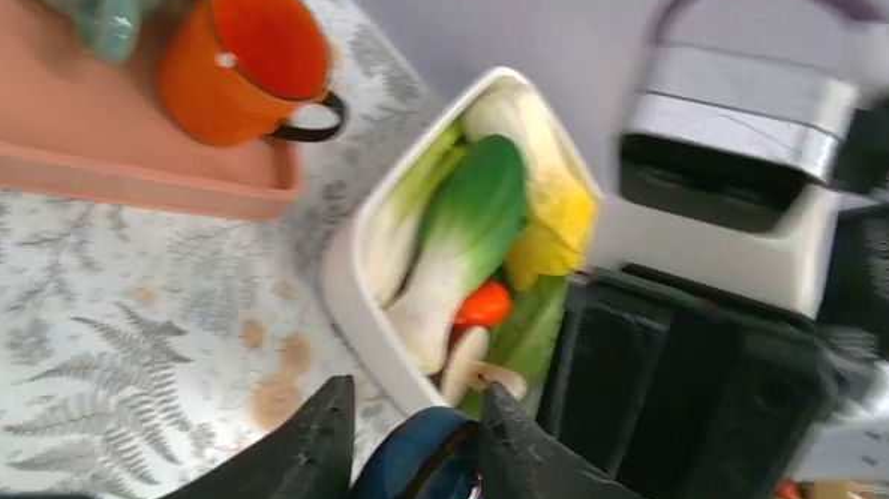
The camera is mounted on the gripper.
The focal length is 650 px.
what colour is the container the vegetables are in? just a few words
white

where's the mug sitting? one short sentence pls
The mug is on the pink tray.

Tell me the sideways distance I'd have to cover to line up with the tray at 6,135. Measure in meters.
Left 0.235 m

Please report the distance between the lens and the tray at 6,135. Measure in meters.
0.365 m

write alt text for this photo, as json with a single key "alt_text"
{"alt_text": "A robot gripper's view of a tabletop with a fern-patterned cover, a bin of vegetables and a mug on a tray."}

